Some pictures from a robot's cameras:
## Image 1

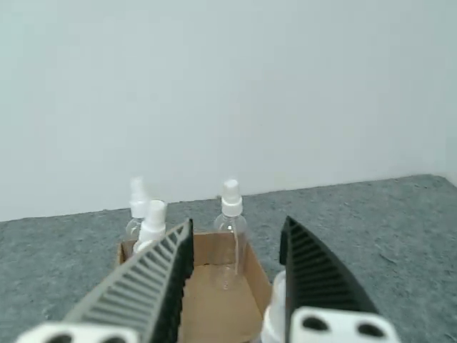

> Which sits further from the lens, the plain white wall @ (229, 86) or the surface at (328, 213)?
surface at (328, 213)
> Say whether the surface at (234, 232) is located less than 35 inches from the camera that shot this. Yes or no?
Yes
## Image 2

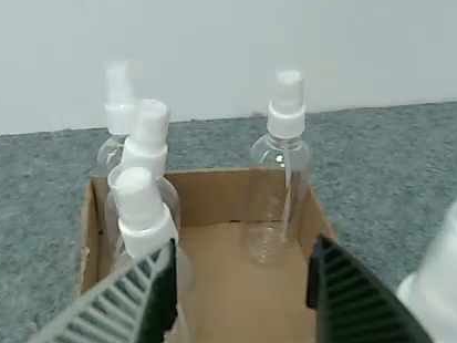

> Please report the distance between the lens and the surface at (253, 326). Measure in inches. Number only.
12.6
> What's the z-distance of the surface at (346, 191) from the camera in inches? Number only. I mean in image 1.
26.4
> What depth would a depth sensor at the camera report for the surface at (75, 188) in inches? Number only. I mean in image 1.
19.6
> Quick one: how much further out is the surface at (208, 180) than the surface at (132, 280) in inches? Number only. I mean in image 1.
19.0
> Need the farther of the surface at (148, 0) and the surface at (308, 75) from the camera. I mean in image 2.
surface at (308, 75)
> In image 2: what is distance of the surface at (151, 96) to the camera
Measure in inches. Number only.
19.7
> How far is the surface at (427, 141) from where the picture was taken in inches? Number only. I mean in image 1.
28.8
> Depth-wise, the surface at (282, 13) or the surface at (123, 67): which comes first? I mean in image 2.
surface at (123, 67)
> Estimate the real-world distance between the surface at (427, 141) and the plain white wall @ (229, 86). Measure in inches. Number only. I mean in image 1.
20.0
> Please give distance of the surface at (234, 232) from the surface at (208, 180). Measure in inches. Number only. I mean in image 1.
8.3
